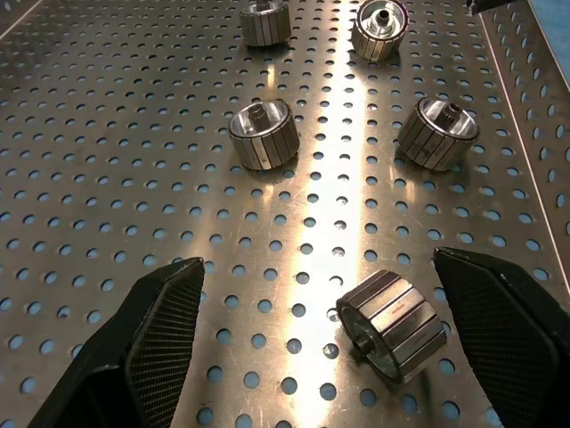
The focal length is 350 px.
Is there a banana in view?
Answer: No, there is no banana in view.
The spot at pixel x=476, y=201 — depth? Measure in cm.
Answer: 18.2 cm
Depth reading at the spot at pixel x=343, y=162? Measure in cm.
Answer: 19.8 cm
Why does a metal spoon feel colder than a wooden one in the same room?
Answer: Metal conducts heat away from your hand faster than wood does.
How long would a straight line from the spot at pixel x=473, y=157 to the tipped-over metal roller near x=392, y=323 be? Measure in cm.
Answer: 13.1 cm
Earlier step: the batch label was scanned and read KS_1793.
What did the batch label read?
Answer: The batch label read KS_1793.
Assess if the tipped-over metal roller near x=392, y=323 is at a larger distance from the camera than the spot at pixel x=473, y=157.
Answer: No
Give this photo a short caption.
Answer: Gripper approaching ridged metal cylinders
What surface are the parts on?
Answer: A perforated metal tray
